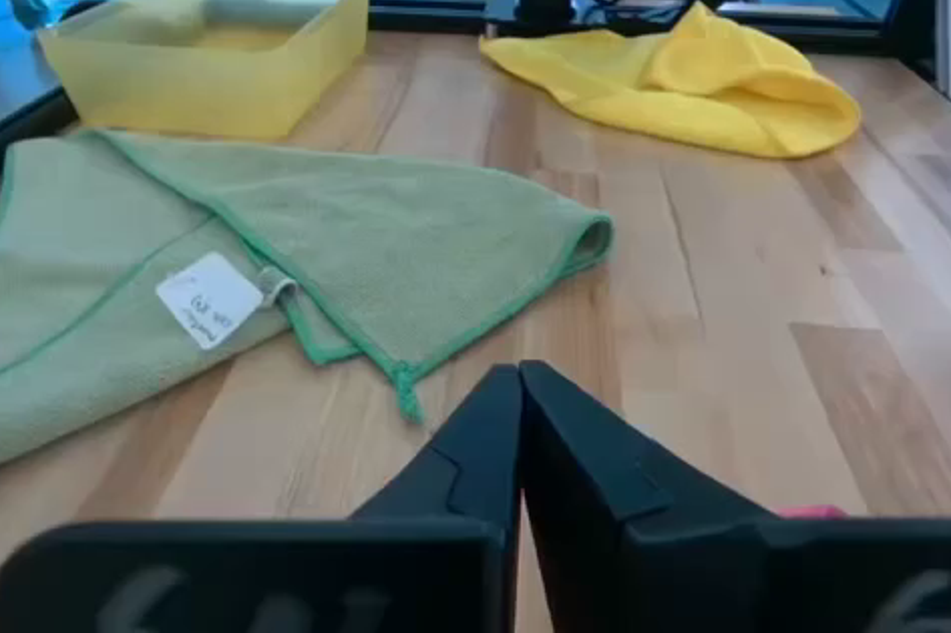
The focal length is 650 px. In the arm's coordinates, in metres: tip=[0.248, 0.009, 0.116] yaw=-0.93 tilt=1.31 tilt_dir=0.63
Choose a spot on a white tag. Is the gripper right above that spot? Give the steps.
White tag: pixel (210, 294)
Spot straight below the gripper: below the image
Offset right in the image ≈ -0.121 m
Offset up in the image ≈ 0.166 m
Image right, in the arm's axes = (cos(yaw), sin(yaw)) = (cos(-0.93), sin(-0.93)) = (0.598, -0.802)
Image up, in the arm's axes = (-sin(yaw), cos(yaw)) = (0.802, 0.598)
Move = offset right · image right + offset up · image up = -0.121 · (0.598, -0.802) + 0.166 · (0.802, 0.598) = (0.061, 0.196) m
Target = tip + move = (0.248, 0.009) + (0.061, 0.196) = (0.309, 0.205) m
Length of the move = √(0.061² + 0.196²) = 0.205 m
Lined up (within 0.02 m)? 0.205 ≥ 0.02, so no
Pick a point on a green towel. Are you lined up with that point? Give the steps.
Green towel: pixel (405, 248)
Spot straight below the gripper: below the image
Offset right in the image ≈ -0.033 m
Offset up in the image ≈ 0.223 m
Image right, in the arm's axes = (cos(yaw), sin(yaw)) = (cos(-0.93), sin(-0.93)) = (0.598, -0.802)
Image up, in the arm's axes = (-sin(yaw), cos(yaw)) = (0.802, 0.598)
Move = offset right · image right + offset up · image up = -0.033 · (0.598, -0.802) + 0.223 · (0.802, 0.598) = (0.159, 0.160) m
Target = tip + move = (0.248, 0.009) + (0.159, 0.160) = (0.407, 0.169) m
Length of the move = √(0.159² + 0.160²) = 0.226 m
Lined up (within 0.02 m)? 0.226 ≥ 0.02, so no
